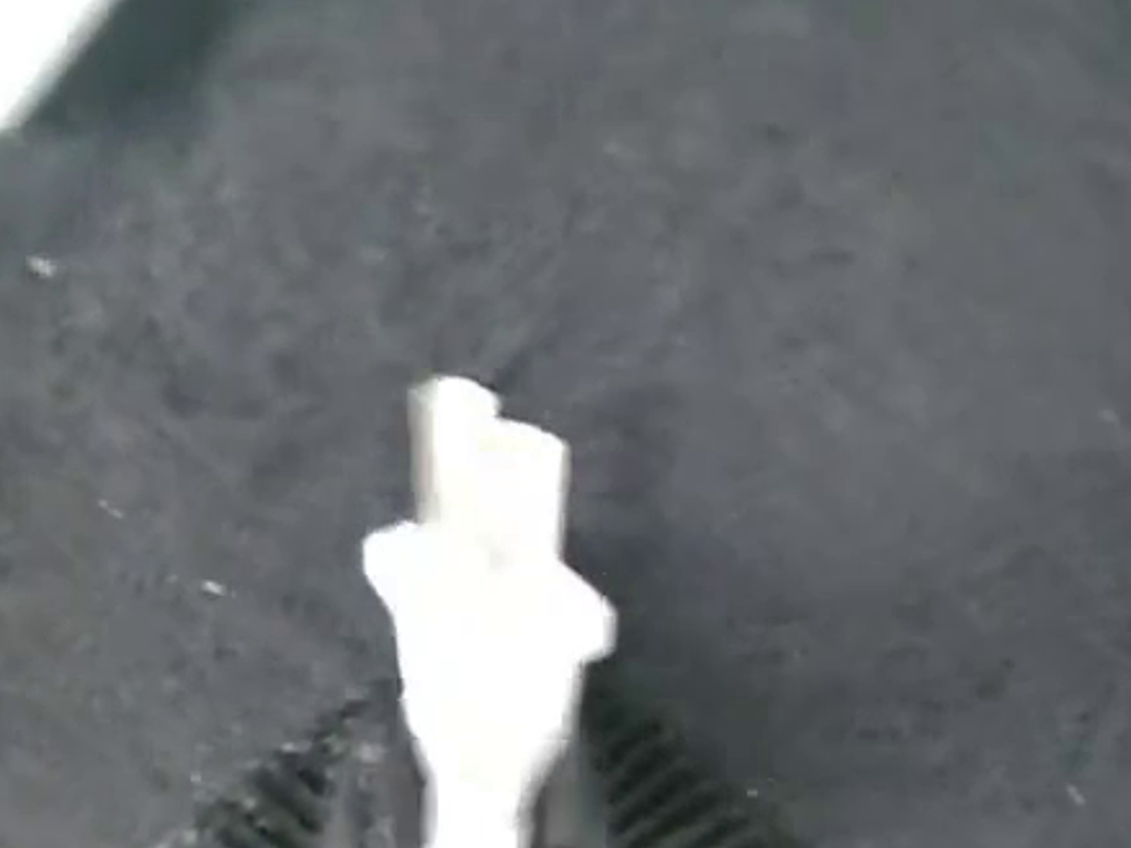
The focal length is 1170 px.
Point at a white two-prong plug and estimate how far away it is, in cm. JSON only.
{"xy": [483, 632], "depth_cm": 10.9}
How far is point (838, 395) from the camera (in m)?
0.104
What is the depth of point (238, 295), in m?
0.102
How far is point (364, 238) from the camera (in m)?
0.099
